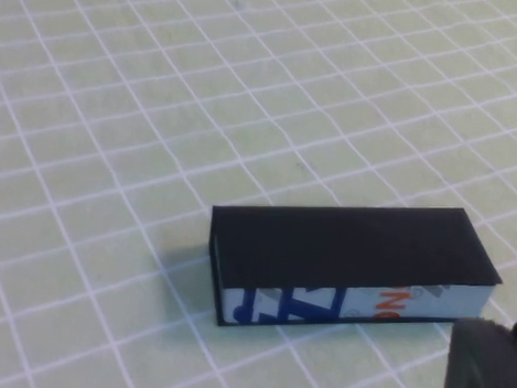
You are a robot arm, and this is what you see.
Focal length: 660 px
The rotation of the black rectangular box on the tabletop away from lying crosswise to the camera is 5 degrees.
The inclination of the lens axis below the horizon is 44 degrees.
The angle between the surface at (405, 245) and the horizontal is 7 degrees.
